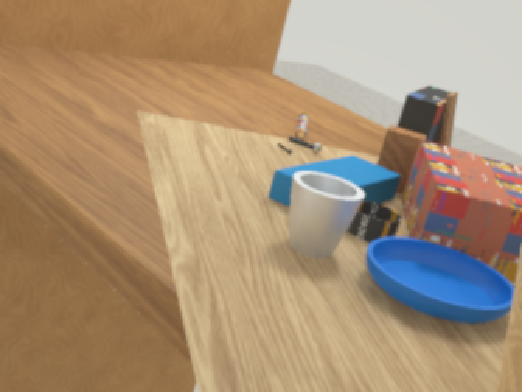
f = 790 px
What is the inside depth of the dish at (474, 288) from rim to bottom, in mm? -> 14
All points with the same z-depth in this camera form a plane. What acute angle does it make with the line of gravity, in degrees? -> 19
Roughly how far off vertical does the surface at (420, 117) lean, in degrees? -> 0
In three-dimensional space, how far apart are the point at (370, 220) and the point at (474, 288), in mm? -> 94
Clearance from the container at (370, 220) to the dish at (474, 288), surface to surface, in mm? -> 26
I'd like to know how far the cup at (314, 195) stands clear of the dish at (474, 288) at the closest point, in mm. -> 19
